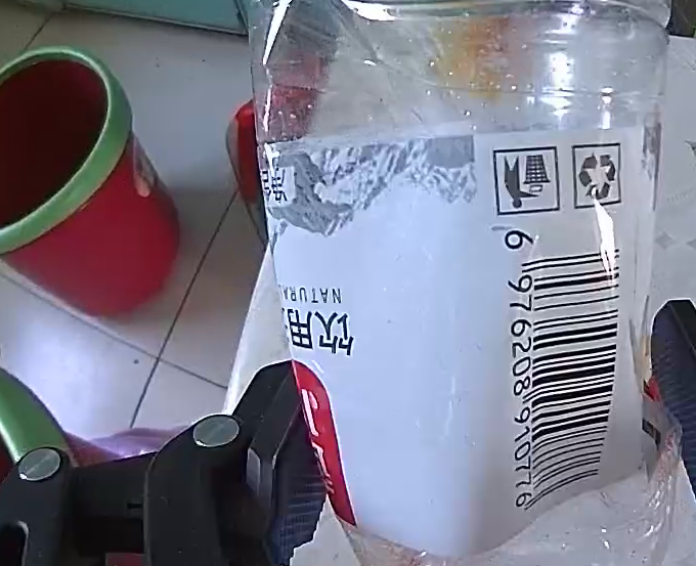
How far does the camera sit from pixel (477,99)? 7.0 centimetres from the camera.
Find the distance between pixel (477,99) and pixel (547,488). About 5.2 centimetres apart.
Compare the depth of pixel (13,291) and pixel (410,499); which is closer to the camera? Pixel (410,499) is nearer.
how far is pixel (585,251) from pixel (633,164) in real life My estimate is 1.4 centimetres.
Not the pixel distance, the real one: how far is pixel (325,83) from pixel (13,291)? Close to 90.1 centimetres.
